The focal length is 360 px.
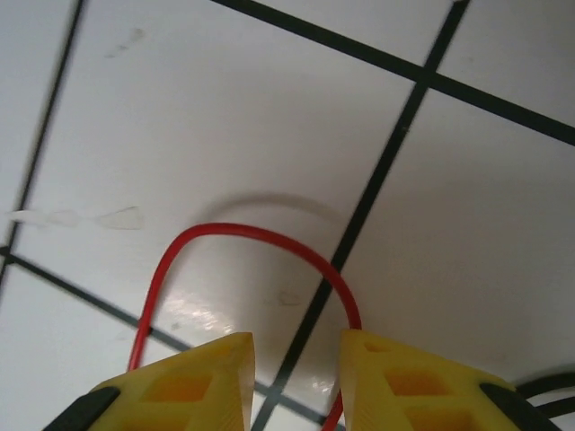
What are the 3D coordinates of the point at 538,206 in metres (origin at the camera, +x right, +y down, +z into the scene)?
(0.064, -0.003, 0.089)

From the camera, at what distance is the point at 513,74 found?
0.087 m

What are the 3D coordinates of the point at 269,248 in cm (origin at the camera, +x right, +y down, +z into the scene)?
(-0.5, 0.8, 10.3)

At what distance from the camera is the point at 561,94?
86 mm

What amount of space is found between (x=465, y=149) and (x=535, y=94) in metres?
0.020

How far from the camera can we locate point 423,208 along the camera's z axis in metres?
0.094

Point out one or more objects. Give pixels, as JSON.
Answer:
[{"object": "loose red cable", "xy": [243, 232]}]

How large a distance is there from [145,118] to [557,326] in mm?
127

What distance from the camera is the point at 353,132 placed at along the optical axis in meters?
0.095

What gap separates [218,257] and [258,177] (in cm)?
2.7

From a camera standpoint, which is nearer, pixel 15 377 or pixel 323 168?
pixel 323 168

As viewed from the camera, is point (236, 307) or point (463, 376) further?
point (236, 307)

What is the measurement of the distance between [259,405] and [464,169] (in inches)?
3.57

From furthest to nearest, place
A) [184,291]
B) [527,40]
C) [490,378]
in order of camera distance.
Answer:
[184,291]
[527,40]
[490,378]

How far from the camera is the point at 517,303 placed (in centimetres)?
9.3

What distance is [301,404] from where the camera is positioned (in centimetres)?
10.7

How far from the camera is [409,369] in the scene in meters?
0.070

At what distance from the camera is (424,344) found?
0.323 feet
